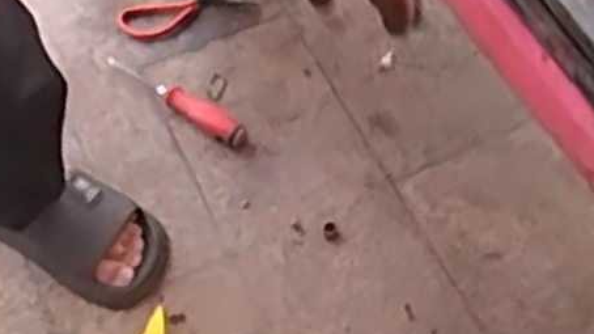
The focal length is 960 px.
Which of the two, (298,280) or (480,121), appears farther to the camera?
(480,121)

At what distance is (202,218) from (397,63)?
0.304 metres

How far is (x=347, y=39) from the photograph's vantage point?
1.197 meters

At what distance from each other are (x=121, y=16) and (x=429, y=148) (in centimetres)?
42.3

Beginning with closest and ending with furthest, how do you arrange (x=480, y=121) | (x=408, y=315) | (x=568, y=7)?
(x=568, y=7) < (x=408, y=315) < (x=480, y=121)

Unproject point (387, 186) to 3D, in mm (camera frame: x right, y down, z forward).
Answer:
(103, 22, 1077)

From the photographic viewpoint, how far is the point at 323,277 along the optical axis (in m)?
1.025

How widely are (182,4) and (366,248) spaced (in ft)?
1.339

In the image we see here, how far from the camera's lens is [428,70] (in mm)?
1170

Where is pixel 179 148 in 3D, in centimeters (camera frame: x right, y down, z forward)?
(-13.2, -2.0, 113.0)

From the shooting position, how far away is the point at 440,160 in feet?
3.616

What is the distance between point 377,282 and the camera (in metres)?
1.016

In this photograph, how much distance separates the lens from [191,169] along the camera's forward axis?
3.661ft

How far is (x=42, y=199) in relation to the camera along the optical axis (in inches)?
37.94

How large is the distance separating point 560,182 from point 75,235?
0.527 m

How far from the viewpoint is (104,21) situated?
1.236m

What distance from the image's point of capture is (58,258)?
3.431ft

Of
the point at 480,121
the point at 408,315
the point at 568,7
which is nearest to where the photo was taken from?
the point at 568,7

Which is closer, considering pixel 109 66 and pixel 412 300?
pixel 412 300

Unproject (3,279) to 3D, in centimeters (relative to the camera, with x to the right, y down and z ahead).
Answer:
(-31.0, 12.1, 106.5)

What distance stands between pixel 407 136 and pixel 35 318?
1.475 feet

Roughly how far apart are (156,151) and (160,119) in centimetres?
4.0
